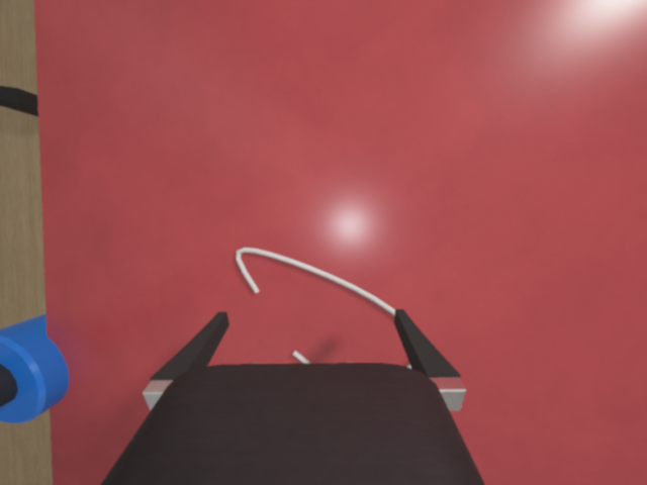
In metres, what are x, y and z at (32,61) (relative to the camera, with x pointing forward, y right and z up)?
(1.177, -1.492, 0.932)

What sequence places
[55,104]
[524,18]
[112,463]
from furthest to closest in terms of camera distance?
[112,463] → [55,104] → [524,18]

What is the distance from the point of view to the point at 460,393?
3.43 inches

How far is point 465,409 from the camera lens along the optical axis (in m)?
0.174

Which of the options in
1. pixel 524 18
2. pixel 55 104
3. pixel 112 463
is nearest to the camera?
pixel 524 18

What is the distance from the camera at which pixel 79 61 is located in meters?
0.173

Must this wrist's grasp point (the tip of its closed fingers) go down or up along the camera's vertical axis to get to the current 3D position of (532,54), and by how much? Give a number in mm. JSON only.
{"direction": "up", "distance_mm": 156}

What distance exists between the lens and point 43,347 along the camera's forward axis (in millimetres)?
211

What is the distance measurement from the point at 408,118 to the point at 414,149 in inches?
0.77

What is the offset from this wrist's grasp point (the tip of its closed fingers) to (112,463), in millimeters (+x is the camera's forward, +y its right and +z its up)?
(94, -205, -178)

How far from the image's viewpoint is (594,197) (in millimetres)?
142

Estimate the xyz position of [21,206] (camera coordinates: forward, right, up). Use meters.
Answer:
(1.318, -1.735, 0.206)

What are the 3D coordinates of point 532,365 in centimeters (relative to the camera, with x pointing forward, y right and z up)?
(16.2, 14.8, -8.7)

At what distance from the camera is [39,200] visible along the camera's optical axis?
129.6cm

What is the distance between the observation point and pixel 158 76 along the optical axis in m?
0.167

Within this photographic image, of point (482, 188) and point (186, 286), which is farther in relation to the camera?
point (186, 286)

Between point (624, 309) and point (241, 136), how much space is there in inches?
11.14

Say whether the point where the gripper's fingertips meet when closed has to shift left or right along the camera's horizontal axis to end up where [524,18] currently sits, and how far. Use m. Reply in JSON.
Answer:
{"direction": "right", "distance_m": 0.125}

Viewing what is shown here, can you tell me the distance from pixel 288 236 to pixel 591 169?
0.648ft

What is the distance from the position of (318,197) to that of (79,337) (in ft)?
0.847

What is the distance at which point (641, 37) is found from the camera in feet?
0.421

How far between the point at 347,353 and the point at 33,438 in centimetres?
277.3

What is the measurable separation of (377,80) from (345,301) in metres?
0.153

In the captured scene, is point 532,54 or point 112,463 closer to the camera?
point 532,54

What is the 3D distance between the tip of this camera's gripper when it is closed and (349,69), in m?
0.160

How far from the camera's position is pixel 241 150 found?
167 mm
